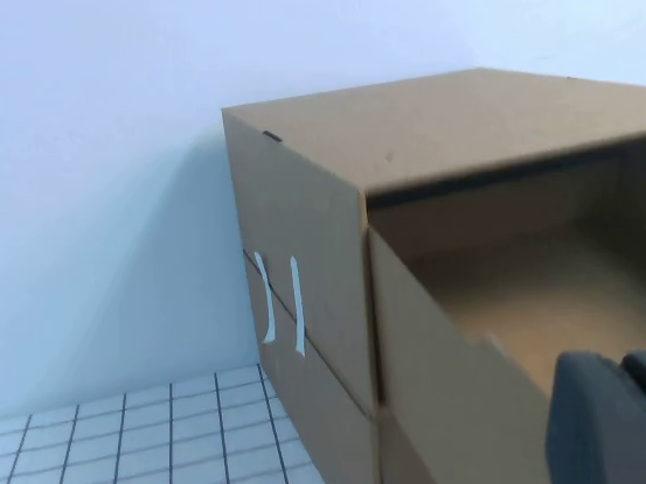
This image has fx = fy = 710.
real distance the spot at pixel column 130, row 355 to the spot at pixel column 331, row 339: 350 millimetres
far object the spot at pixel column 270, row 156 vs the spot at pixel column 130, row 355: the spot at pixel column 130, row 355
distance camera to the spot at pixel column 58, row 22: 600 millimetres
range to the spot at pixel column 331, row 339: 449 millimetres
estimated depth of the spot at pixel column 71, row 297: 693 millimetres
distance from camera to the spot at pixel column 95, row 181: 656 millimetres
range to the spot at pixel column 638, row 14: 718 millimetres
